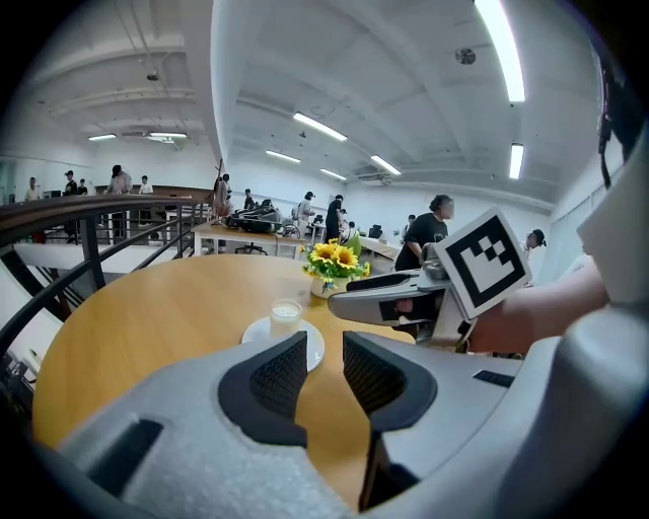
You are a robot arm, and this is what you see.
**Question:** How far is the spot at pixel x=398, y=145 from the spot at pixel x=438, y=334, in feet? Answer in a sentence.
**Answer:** The vector from the spot at pixel x=398, y=145 to the spot at pixel x=438, y=334 has a length of 17.6 ft.

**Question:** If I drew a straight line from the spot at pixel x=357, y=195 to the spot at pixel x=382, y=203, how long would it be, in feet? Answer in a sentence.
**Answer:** The distance of the spot at pixel x=357, y=195 from the spot at pixel x=382, y=203 is about 4.4 ft.

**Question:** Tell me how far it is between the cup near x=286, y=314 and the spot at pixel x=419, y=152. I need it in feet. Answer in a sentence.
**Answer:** In the real scene, the cup near x=286, y=314 and the spot at pixel x=419, y=152 are separated by 18.4 ft, point to point.

